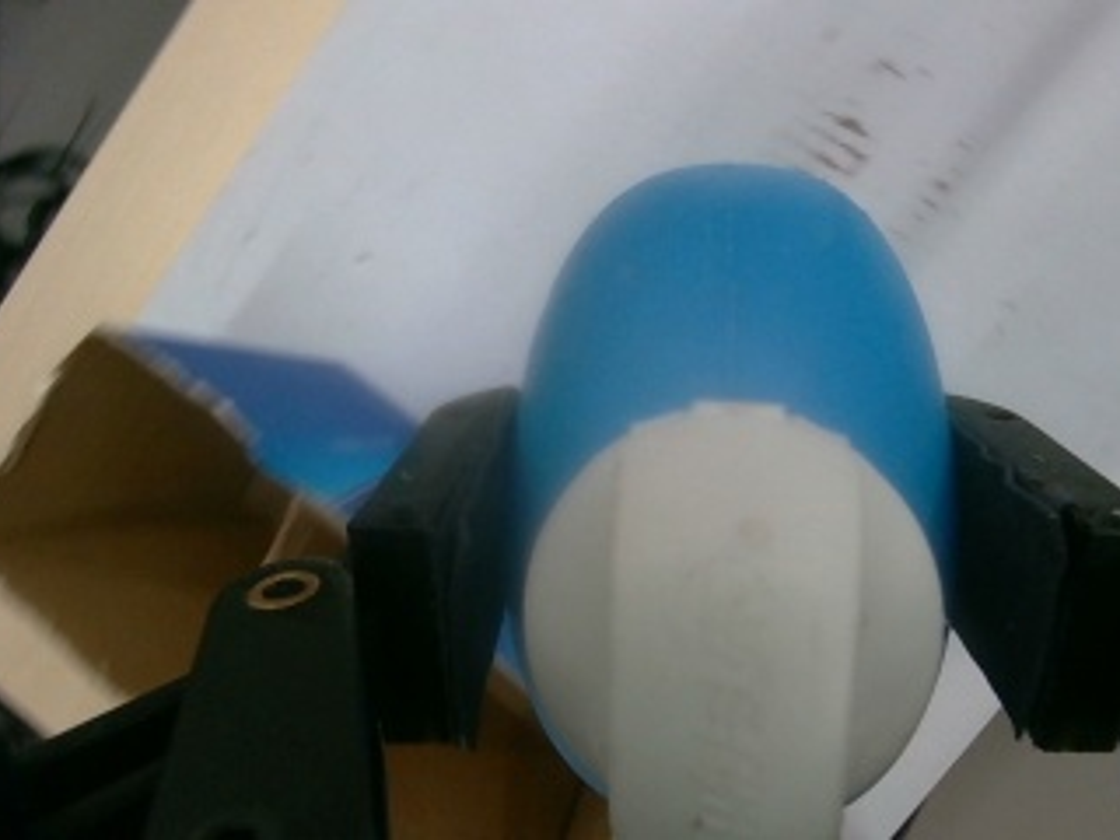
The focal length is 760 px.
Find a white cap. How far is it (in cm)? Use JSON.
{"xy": [736, 610], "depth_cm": 6.0}
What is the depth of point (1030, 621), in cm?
7.7
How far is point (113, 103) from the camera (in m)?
1.17
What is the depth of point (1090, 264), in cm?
37.2
